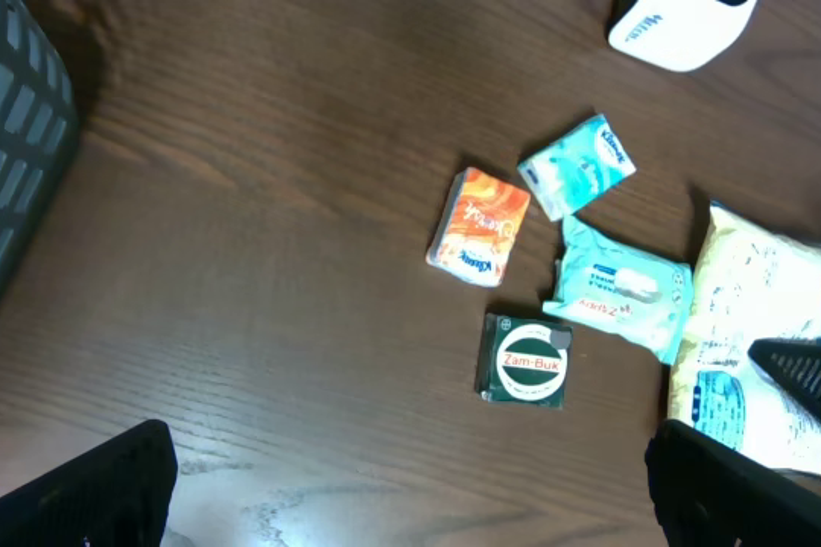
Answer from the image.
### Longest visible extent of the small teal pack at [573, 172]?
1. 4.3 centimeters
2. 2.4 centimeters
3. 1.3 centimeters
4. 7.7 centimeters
4

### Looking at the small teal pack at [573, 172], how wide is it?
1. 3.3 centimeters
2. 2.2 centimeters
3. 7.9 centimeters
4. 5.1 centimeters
4

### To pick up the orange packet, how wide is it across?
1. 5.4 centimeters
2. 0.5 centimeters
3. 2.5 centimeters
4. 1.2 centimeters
1

